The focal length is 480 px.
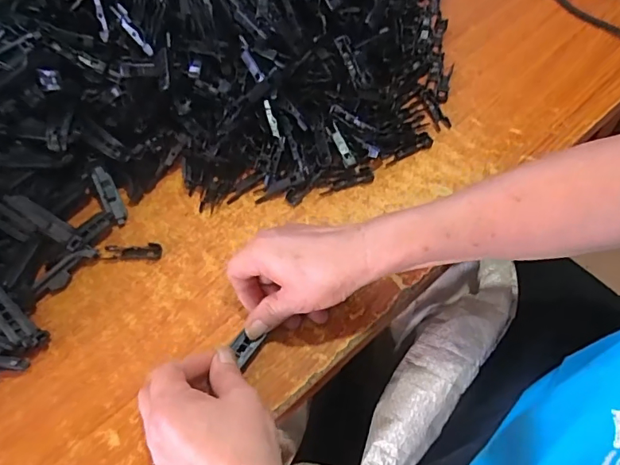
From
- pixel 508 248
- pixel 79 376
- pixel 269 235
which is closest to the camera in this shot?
pixel 508 248

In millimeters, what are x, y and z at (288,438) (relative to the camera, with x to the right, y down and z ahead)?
(-22, 221, 509)

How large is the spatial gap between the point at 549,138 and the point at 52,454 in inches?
20.52

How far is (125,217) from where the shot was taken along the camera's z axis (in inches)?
18.56

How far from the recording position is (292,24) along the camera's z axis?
482 mm

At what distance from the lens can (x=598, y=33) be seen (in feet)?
1.76

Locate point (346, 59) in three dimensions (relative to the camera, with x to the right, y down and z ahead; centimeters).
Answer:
(3.6, -17.5, 48.3)

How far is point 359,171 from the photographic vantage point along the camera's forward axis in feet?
1.53

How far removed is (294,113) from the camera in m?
0.47

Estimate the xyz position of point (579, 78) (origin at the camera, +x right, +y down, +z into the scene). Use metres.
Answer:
(0.287, -0.164, 0.508)

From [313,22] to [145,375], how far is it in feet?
1.23

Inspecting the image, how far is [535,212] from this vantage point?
1.025 ft

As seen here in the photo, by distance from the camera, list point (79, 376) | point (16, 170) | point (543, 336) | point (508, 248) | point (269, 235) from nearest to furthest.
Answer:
point (508, 248) → point (269, 235) → point (79, 376) → point (16, 170) → point (543, 336)

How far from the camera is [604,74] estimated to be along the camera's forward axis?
1.667ft

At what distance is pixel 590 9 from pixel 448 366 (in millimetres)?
458

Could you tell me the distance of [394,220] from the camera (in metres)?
0.34

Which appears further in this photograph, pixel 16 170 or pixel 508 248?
pixel 16 170

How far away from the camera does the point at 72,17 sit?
453 mm

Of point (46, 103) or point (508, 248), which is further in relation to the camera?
point (46, 103)

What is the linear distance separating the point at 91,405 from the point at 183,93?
294mm

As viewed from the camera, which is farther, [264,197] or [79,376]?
[264,197]

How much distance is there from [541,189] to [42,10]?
1.493 ft

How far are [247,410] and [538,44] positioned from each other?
0.50 meters
